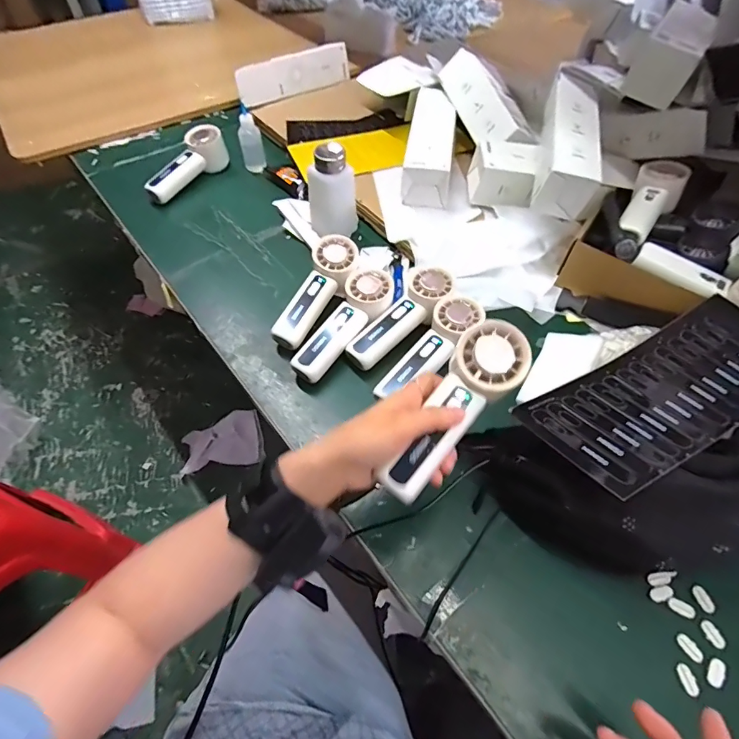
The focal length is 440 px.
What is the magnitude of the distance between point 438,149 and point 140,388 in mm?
1120

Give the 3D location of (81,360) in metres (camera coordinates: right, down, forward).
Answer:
(-0.912, -0.029, 1.380)

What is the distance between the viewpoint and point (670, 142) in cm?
58.4

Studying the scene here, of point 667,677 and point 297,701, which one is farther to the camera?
point 297,701

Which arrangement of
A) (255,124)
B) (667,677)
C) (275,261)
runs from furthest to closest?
(255,124) → (275,261) → (667,677)

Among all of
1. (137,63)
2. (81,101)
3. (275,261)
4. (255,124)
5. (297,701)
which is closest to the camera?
(297,701)

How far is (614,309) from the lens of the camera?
0.533 m

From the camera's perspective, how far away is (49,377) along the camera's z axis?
52.49 inches

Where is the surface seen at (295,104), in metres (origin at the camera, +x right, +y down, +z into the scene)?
(-0.142, -0.505, 0.832)

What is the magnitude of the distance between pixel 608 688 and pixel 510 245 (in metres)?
0.504

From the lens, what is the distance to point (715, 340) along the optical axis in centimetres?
44.7

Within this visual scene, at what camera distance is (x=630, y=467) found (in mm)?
332

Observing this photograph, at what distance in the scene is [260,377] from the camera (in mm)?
507

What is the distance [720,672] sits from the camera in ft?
1.114

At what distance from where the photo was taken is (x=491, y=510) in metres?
0.418

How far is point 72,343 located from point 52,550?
87.4cm

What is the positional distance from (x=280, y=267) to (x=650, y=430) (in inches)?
18.99

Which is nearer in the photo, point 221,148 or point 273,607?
point 273,607

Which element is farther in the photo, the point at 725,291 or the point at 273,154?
the point at 273,154

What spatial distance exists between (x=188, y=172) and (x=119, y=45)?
0.601 metres

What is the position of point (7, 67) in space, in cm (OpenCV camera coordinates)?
(-78.1, -65.1, 94.0)

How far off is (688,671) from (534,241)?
0.484m

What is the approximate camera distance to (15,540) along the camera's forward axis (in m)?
0.693
